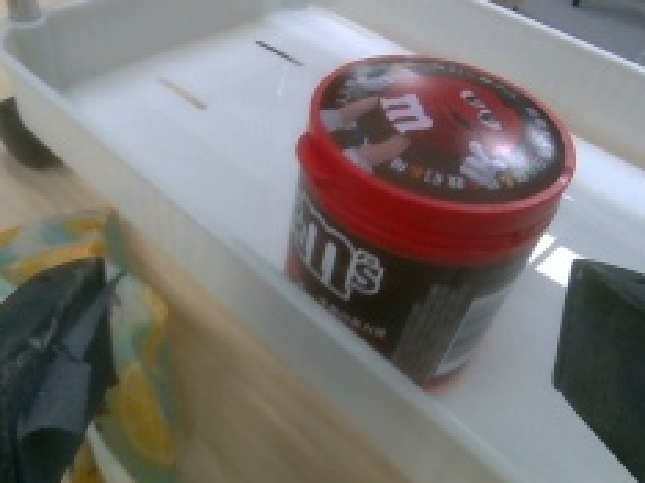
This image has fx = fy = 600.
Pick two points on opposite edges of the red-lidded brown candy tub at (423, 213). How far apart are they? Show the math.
Actual span: about 5.9 cm
Opposite edges: (304, 133), (519, 267)
Span in pixels = sqrt((519 - 304)^2 + (267 - 133)^2) = 253 px
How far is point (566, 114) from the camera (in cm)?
27.6
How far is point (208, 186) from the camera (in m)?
0.239
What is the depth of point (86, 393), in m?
0.079
